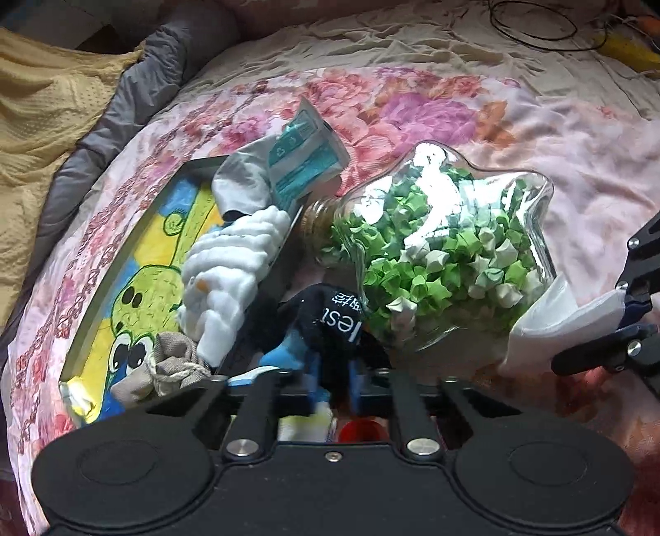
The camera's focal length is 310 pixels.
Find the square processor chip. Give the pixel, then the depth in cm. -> I can't spot any square processor chip.
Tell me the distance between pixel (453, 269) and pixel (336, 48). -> About 57.6 cm
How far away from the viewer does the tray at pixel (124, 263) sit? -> About 34.0 cm
